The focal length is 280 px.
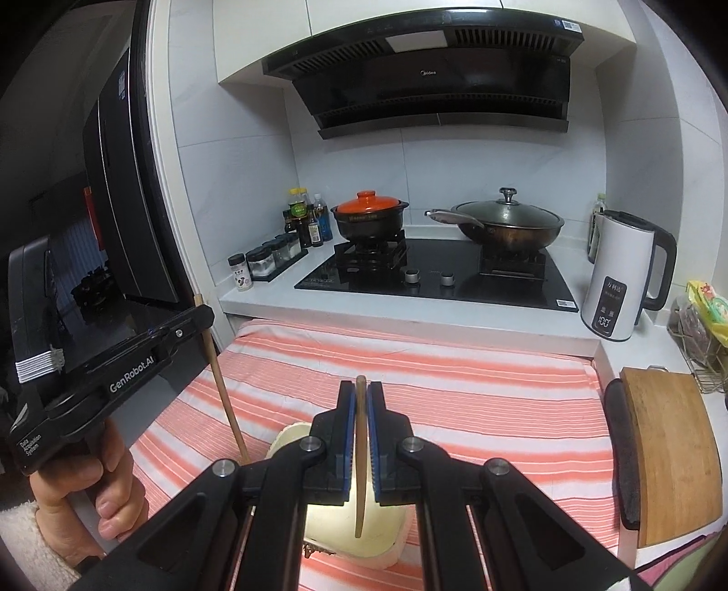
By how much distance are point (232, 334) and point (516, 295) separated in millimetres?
875

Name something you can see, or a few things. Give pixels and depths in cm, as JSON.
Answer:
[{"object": "striped pink-and-white cloth", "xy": [478, 409], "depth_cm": 41.7}]

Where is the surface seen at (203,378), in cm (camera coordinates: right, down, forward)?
(-35.8, 14.8, 56.2)

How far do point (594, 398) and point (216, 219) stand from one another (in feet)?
3.58

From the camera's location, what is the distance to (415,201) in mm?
1041

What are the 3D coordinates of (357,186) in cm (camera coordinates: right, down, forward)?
(-0.8, -53.8, 109.3)

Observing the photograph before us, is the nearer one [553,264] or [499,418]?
[499,418]

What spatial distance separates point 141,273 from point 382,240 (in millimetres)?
1003

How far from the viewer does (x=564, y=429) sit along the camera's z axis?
33.5 cm

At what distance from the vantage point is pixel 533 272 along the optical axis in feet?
2.14

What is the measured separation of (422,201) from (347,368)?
0.78m

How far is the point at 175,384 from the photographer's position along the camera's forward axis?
1493 mm

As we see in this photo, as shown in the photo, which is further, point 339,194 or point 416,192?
point 339,194

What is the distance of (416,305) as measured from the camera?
0.62 meters

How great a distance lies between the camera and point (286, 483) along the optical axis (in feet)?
0.21

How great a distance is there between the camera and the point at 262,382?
1.757 feet

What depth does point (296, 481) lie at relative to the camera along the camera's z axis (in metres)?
0.07

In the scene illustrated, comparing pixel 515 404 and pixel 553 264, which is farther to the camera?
pixel 553 264
